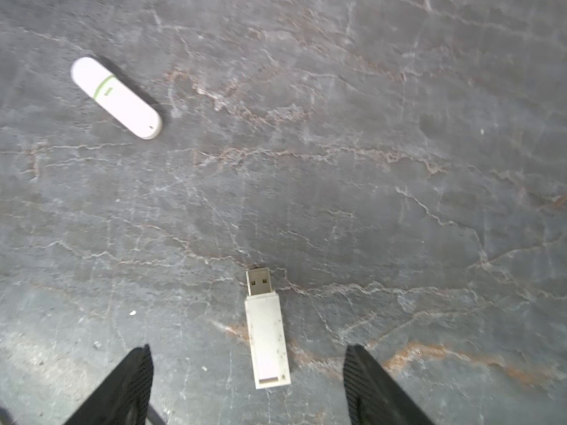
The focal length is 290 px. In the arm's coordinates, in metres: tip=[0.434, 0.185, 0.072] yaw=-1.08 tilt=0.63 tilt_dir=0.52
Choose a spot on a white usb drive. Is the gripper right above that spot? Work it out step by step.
White usb drive: pixel (267, 327)
Going straight down, the gripper lands at: (252, 320)
Gap right in the picture ~ 0.008 m
Gap up in the picture ~ -0.003 m
Picture right, in the arm's axes = (cos(yaw), sin(yaw)) = (cos(-1.08), sin(-1.08)) = (0.471, -0.882)
Picture up, in the arm's axes = (-sin(yaw), cos(yaw)) = (0.882, 0.471)
Move = gap right * picture right + gap up * picture up = 0.008 * (0.471, -0.882) + (-0.003) * (0.882, 0.471) = (0.001, -0.008) m
Goal = tip + move = (0.434, 0.185) + (0.001, -0.008) = (0.435, 0.177) m
Length of the move = sqrt(0.001**2 + (-0.008)**2) = 0.008 m
Lined up (within 0.02 m)? 0.008 < 0.02, so yes
